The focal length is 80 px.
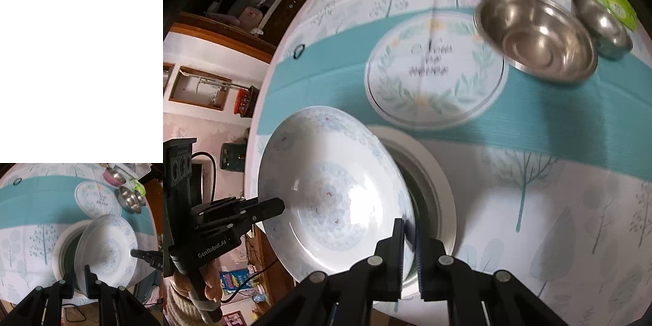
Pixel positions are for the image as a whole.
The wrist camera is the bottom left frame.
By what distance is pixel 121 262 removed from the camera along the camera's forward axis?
0.550 ft

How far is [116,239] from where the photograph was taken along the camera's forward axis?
6.36 inches

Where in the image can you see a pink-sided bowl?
(113, 176)

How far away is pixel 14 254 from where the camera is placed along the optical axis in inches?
5.93

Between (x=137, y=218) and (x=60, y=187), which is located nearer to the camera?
(x=60, y=187)

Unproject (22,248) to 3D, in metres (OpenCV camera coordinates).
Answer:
(-0.155, 0.009, 0.161)

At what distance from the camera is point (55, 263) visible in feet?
0.550

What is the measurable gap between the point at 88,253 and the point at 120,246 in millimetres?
87

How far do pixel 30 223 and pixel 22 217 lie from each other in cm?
4.0

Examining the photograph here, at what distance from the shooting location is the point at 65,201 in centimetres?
20.6

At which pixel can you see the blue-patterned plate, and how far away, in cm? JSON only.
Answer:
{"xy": [106, 253], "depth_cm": 14.8}

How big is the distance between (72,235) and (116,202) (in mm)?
246

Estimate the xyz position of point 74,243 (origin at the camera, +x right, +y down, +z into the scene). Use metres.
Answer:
(-0.018, -0.003, 0.194)

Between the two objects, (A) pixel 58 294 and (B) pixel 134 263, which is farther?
(B) pixel 134 263

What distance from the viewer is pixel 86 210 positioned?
8.78 inches

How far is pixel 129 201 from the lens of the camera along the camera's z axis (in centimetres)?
28.8

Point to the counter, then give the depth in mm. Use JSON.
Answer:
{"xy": [17, 250], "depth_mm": 155}

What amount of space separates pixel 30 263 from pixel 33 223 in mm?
107

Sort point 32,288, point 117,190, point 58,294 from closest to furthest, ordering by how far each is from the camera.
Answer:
point 58,294 < point 32,288 < point 117,190

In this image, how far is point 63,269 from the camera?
0.581 feet
